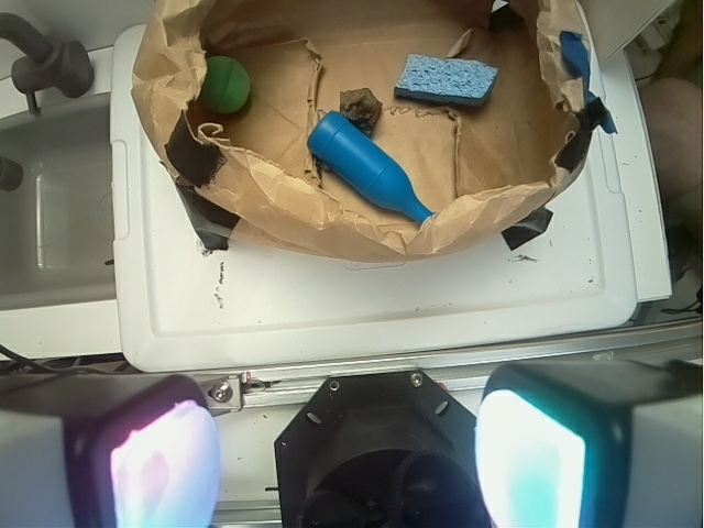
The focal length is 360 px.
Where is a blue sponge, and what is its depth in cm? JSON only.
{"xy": [460, 81], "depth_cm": 25.2}
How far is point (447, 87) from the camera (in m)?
0.255
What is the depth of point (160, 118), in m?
0.172
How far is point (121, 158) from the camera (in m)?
0.288
